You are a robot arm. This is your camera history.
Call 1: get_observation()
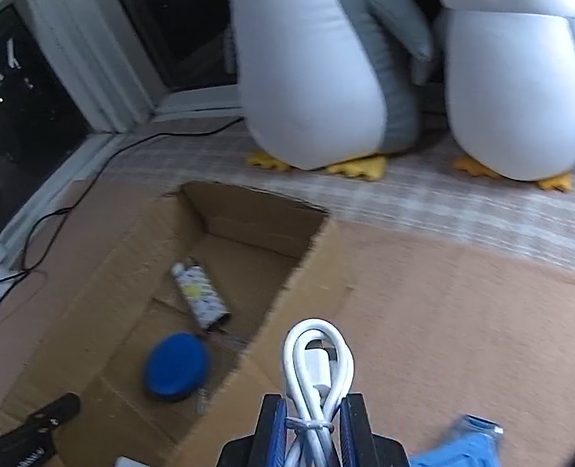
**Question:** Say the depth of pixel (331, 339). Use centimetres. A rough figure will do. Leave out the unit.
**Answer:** 14

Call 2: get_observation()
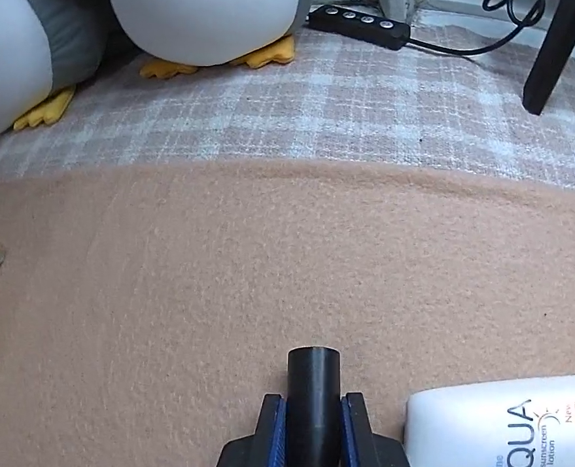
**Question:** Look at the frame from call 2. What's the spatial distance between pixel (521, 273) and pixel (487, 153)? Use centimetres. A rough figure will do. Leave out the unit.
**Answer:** 6

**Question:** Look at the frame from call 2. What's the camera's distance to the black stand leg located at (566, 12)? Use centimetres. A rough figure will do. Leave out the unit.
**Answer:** 15

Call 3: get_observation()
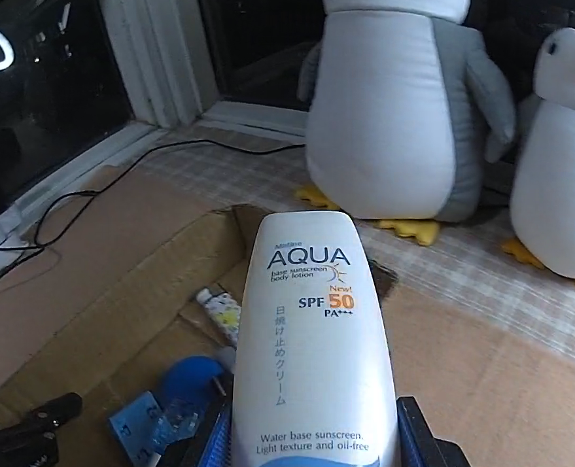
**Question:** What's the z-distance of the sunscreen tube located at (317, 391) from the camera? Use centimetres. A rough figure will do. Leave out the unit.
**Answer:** 9

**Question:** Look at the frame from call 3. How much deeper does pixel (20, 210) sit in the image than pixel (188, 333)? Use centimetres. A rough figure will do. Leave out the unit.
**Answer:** 21

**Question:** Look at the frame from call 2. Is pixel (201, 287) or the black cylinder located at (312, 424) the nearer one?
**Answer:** black cylinder located at (312, 424)

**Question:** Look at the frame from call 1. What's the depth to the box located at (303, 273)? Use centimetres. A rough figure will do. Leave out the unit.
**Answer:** 22

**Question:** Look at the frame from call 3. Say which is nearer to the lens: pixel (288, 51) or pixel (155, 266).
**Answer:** pixel (155, 266)

